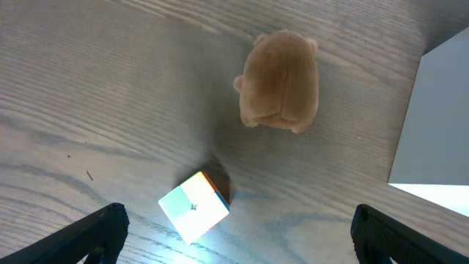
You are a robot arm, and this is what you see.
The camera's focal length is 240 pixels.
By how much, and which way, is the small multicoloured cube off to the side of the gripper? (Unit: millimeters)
Left by 39 mm.

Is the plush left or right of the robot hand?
Right.

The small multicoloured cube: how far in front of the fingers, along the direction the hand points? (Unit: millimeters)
100 mm.

